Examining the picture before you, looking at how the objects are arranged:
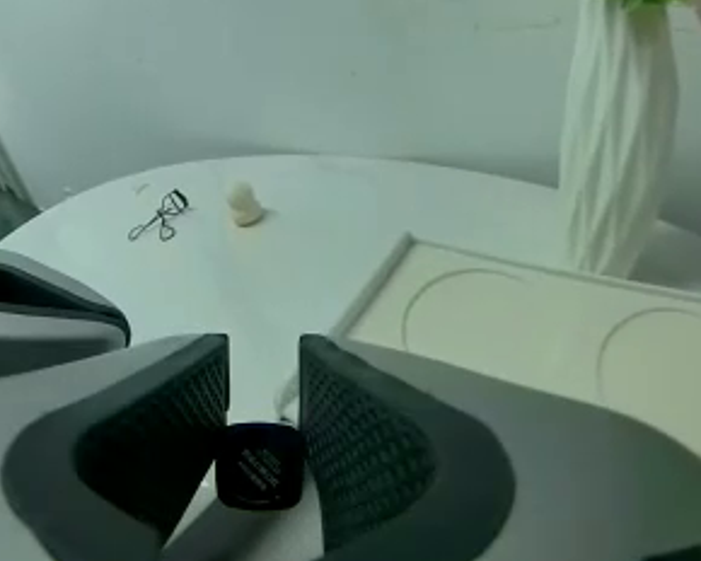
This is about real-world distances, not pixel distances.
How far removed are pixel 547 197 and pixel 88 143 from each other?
51.28 inches

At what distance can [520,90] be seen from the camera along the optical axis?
0.349 m

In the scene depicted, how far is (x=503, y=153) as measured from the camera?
409mm

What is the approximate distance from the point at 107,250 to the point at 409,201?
415mm

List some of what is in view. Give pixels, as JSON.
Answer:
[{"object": "small black makeup tube", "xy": [262, 470]}]

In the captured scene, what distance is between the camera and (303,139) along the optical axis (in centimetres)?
53.4

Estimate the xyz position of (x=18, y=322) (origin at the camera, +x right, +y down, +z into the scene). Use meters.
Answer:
(-0.131, 0.027, 0.117)

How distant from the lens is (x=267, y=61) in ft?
1.501

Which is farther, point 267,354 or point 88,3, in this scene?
point 88,3

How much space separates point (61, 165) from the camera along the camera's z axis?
1290mm

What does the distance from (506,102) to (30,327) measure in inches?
17.48

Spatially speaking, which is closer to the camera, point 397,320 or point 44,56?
point 397,320

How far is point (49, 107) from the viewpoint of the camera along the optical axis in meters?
0.987

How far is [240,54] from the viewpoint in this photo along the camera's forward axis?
46.6 cm

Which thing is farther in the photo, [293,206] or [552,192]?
[293,206]

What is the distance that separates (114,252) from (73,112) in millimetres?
883

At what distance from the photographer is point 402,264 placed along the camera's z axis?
24.1 cm

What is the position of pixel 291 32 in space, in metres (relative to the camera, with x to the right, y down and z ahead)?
(-0.068, -0.325, 0.407)
